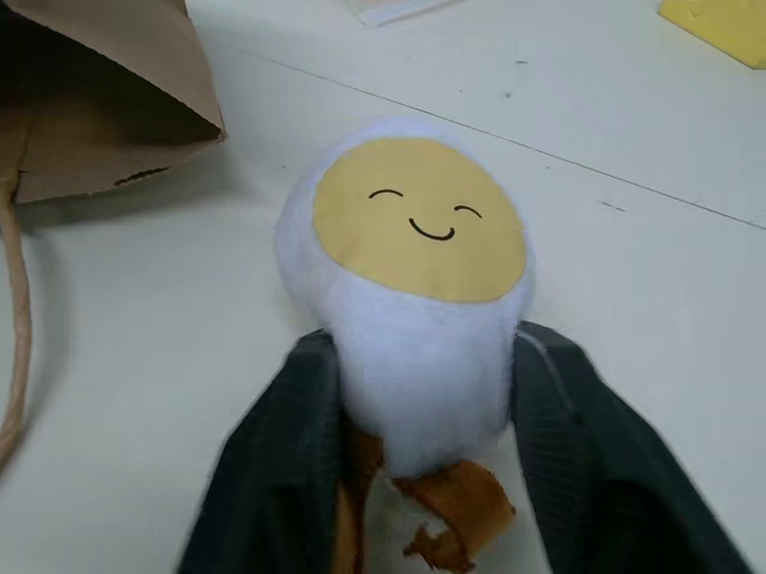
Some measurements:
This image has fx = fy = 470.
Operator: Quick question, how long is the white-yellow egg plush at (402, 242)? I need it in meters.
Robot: 0.073 m.
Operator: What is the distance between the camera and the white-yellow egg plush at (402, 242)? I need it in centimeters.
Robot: 9.0 cm.
